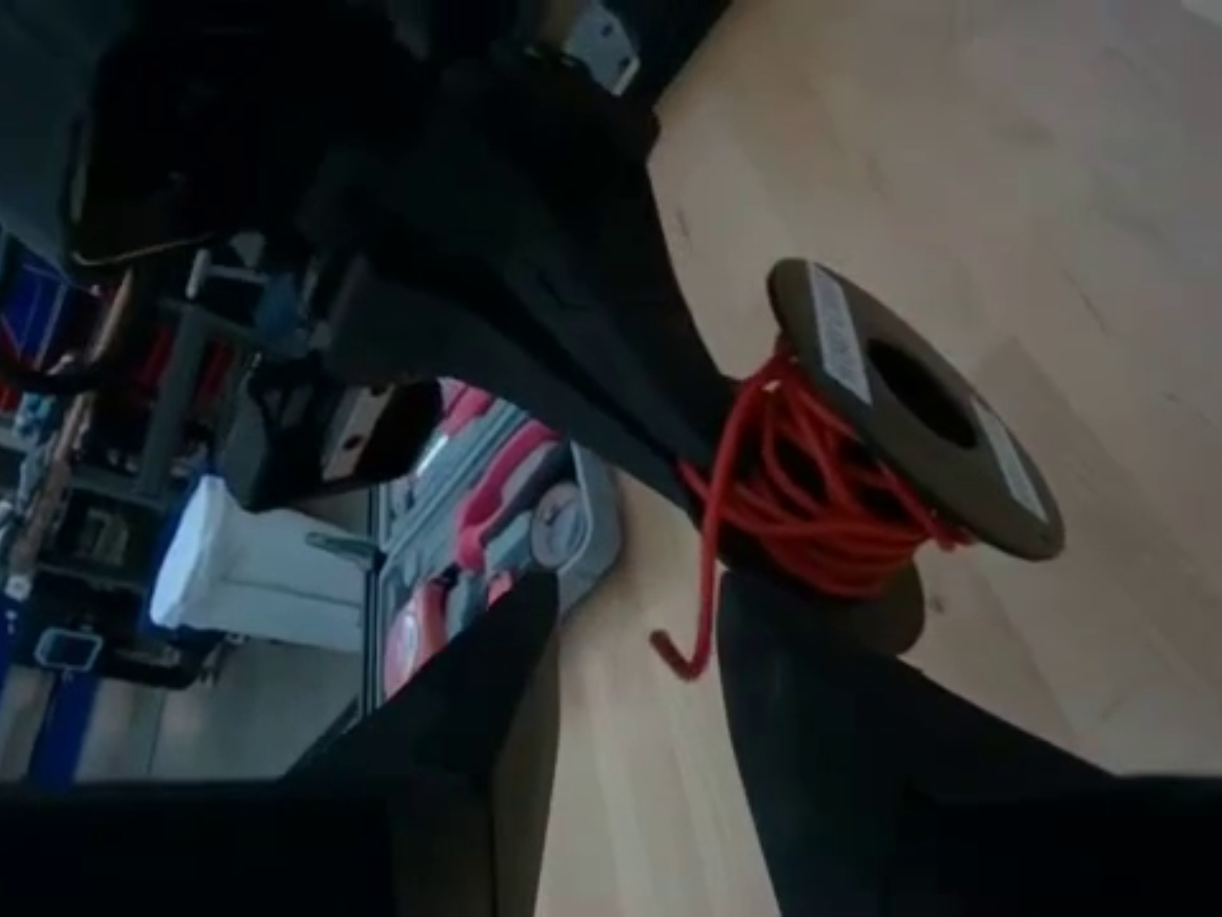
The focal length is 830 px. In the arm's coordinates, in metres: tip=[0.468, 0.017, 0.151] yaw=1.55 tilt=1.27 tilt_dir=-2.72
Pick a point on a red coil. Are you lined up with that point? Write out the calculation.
Red coil: at (833, 543)
Spot straight below the gripper: (1174, 809)
Gap right in the image ≈ 0.006 m, after correcting for the viewing angle (in raw pixels, the point is left of the landing spot)
Gap up in the image ≈ 0.022 m
Image right, in the arm's axes = (cos(yaw), sin(yaw)) = (cos(1.55), sin(1.55)) = (0.021, 1.000)
Image up, in the arm's axes = (-sin(yaw), cos(yaw)) = (-1.000, 0.021)
Move = gap right × image right + gap up × image up = 0.006 × (0.021, 1.000) + 0.022 × (-1.000, 0.021) = (-0.022, 0.006) m
New position = tip + move = (0.468, 0.017) + (-0.022, 0.006) = (0.446, 0.023) m
Length of the move = √((-0.022)² + 0.006²) = 0.023 m
Lined up (within 0.02 m)? 0.023 ≥ 0.02, so no
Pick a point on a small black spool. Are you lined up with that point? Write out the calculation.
Small black spool: at (884, 378)
Spot straight below the gripper: (1174, 809)
Gap right in the image ≈ 0.022 m, after correcting for the viewing angle (in raw pixels, the point is left of the landing spot)
Gap up in the image ≈ 0.049 m
Image right, in the arm's axes = (cos(yaw), sin(yaw)) = (cos(1.55), sin(1.55)) = (0.021, 1.000)
Image up, in the arm's axes = (-sin(yaw), cos(yaw)) = (-1.000, 0.021)
Move = gap right × image right + gap up × image up = 0.022 × (0.021, 1.000) + 0.049 × (-1.000, 0.021) = (-0.049, 0.023) m
New position = tip + move = (0.468, 0.017) + (-0.049, 0.023) = (0.419, 0.040) m
Length of the move = √((-0.049)² + 0.023²) = 0.054 m
Lined up (within 0.02 m)? 0.054 ≥ 0.02, so no
